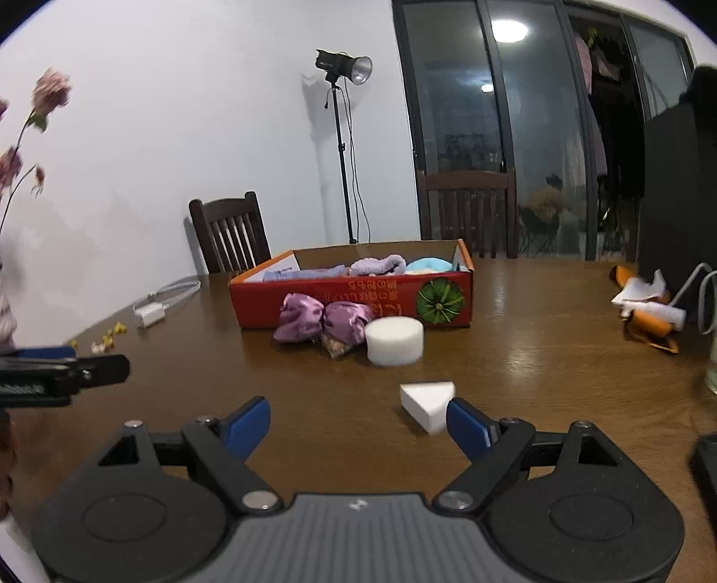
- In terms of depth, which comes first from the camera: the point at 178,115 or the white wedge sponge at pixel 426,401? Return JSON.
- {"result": "white wedge sponge at pixel 426,401"}
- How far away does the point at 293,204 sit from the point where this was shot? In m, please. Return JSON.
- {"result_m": 1.67}
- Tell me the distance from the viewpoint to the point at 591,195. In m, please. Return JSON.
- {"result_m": 1.62}
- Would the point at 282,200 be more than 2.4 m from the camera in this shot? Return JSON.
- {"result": false}
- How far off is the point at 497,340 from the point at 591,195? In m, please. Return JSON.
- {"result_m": 2.00}
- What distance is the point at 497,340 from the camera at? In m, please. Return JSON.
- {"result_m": 0.35}
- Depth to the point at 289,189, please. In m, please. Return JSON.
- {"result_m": 1.62}
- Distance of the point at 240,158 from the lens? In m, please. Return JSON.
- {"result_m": 1.19}
